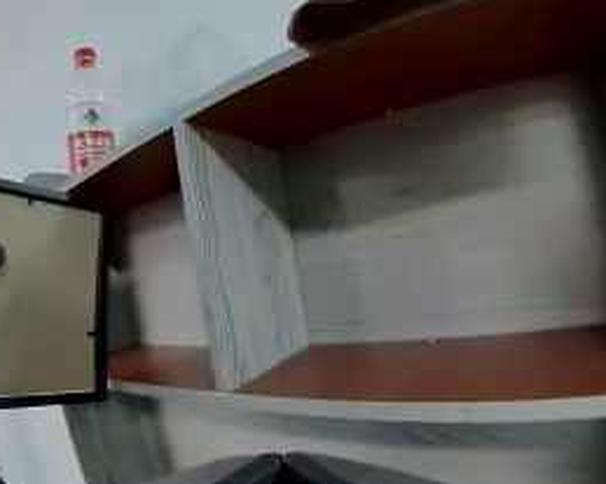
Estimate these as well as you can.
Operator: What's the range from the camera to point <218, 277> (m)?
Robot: About 0.252 m.
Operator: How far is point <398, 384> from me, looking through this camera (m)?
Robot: About 0.207 m.
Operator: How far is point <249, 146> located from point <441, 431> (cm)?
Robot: About 31.8 cm.
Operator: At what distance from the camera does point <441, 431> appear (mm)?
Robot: About 290 mm.
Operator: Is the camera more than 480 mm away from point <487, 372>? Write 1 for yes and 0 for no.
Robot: 0
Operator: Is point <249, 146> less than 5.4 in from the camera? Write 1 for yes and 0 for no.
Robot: 0
